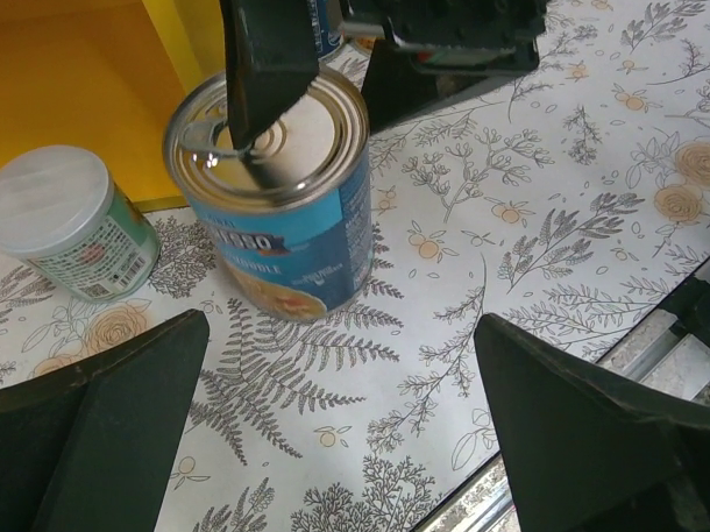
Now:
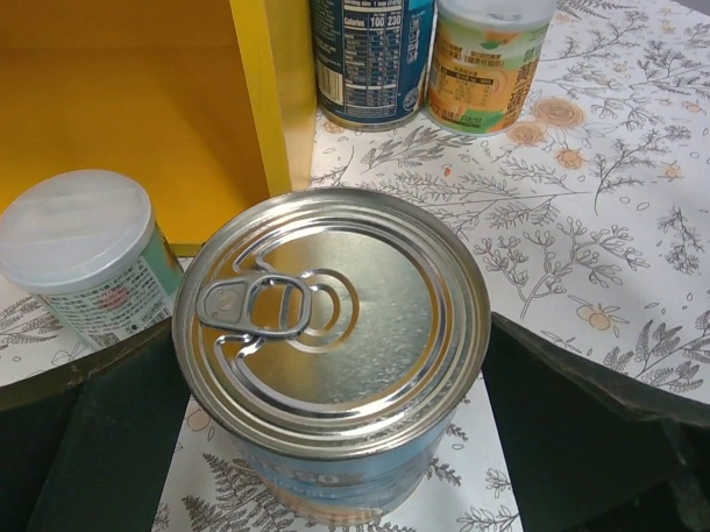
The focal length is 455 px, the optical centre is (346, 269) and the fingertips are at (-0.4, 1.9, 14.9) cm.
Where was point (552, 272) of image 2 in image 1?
[470, 179]
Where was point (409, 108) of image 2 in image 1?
[334, 43]
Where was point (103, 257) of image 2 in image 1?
[76, 220]
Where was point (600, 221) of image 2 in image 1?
[512, 128]
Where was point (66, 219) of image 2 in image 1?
[37, 193]
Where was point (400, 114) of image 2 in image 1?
[327, 50]
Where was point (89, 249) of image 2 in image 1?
[62, 215]
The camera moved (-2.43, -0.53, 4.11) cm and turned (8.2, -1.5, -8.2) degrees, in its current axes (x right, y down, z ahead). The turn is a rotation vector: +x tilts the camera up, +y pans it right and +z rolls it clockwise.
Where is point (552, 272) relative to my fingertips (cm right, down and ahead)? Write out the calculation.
In image 1: (470, 179)
Lens distortion: small
Without the rotation = (470, 179) rotated by (-8.2, 1.5, 8.2) degrees = (488, 264)
Shift in x = 488 - 552 = -64 px
Pixels from centre = 488 - 346 = 142 px
Depth = (focal length * move right - pixels from centre * move ahead) / shift = (455 * (-2.43) - 142 * 4.11) / (-64) = (-1105.65 - 583.62) / (-64) = -1689.27 / (-64) = 26.4 cm
Right of the camera = (x - centre x) * depth / focal length = (552 - 346) * 26.4 / 455 = 12.0 cm
Down from the camera = (y - centre y) * depth / focal length = (272 - 269) * 26.4 / 455 = 0.2 cm
From the fingertips = (right, down, depth) - fingertips = (12.0, 0.2, 26.4) - (-0.4, 1.9, 14.9) = (12.4, -1.7, 11.5) cm
Would closing now pinch that exact spot? no
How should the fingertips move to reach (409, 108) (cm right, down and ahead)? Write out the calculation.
In image 1: (334, 43)
Lens distortion: small
Without the rotation = (334, 43) rotated by (-8.2, 1.5, 8.2) degrees = (372, 120)
Shift in x = 372 - 409 = -37 px
Pixels from centre = 372 - 346 = 26 px
Depth = (focal length * move right - pixels from centre * move ahead) / shift = (455 * (-2.43) - 26 * 4.11) / (-37) = (-1105.65 - 106.86) / (-37) = -1212.51 / (-37) = 32.8 cm
Right of the camera = (x - centre x) * depth / focal length = (409 - 346) * 32.8 / 455 = 4.5 cm
Down from the camera = (y - centre y) * depth / focal length = (108 - 269) * 32.8 / 455 = -11.6 cm
From the fingertips = (right, down, depth) - fingertips = (4.5, -11.6, 32.8) - (-0.4, 1.9, 14.9) = (4.9, -13.5, 17.9) cm
Would closing now pinch that exact spot? no
